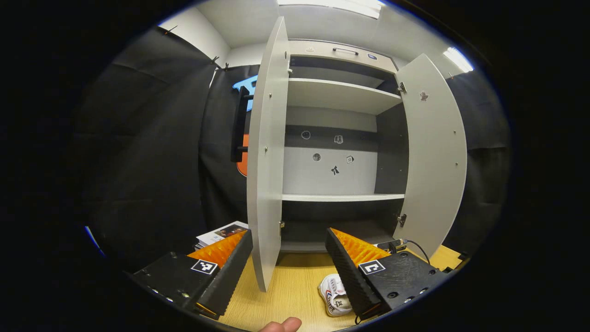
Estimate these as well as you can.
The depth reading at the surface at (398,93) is 0.427 m.
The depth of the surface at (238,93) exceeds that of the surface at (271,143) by 0.626 m.
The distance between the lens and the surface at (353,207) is 0.669 m.
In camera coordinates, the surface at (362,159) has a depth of 0.682 m.
